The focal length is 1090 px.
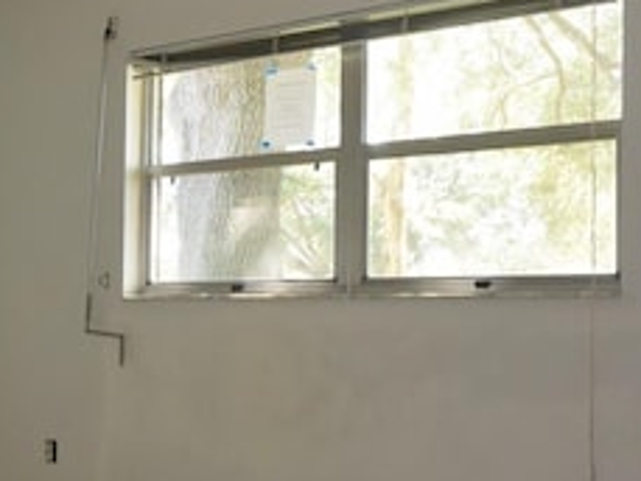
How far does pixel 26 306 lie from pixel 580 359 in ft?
7.43

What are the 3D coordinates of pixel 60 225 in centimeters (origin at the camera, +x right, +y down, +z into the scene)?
(-106, -6, 433)

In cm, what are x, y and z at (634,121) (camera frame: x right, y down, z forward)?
(88, -33, 323)

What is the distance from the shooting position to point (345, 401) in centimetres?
361

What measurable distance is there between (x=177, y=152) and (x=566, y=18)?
5.00 ft

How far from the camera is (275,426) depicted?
374 cm

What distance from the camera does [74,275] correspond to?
4266mm

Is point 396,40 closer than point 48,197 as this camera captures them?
Yes

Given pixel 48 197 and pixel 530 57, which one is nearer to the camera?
pixel 530 57

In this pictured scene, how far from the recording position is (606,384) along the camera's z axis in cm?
321

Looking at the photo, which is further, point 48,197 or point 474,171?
point 48,197

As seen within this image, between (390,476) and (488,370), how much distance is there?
0.48 m

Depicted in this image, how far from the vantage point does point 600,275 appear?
329cm

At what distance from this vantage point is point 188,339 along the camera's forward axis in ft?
13.0

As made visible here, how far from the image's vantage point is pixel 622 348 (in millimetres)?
3198

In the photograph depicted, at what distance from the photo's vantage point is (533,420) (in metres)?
3.30

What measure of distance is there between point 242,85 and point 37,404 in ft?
5.03

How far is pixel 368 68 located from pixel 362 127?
0.20 meters

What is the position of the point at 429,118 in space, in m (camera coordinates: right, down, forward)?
(0.34, -0.39, 3.62)

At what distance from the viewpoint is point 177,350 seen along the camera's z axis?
13.1 feet

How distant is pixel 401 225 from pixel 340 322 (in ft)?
1.25
